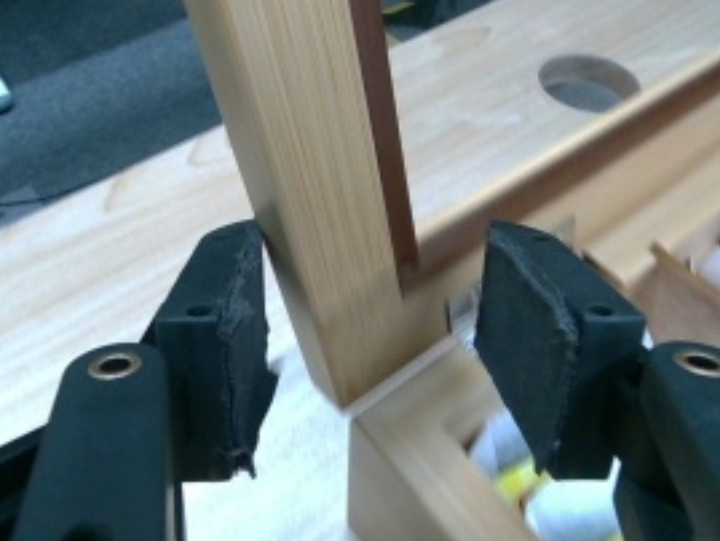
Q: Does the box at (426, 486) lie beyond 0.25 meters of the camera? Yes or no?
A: No.
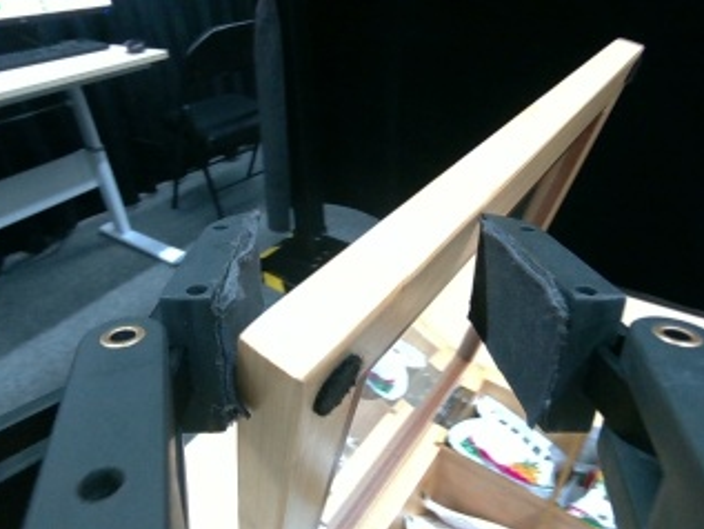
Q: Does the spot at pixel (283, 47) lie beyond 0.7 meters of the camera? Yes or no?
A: Yes.
